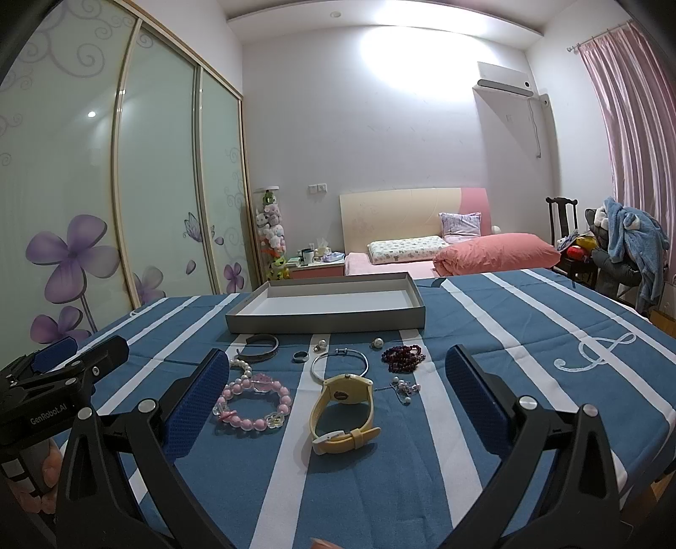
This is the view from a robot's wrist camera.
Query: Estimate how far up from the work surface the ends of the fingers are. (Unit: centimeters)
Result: I'd estimate 12.0 cm.
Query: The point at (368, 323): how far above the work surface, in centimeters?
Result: Its height is 1.6 cm.
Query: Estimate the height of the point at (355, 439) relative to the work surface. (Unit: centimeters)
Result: It's 1.8 cm up.
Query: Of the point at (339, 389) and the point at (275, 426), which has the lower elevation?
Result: It's the point at (275, 426).
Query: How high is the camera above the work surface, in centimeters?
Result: The camera is at 18.8 cm.
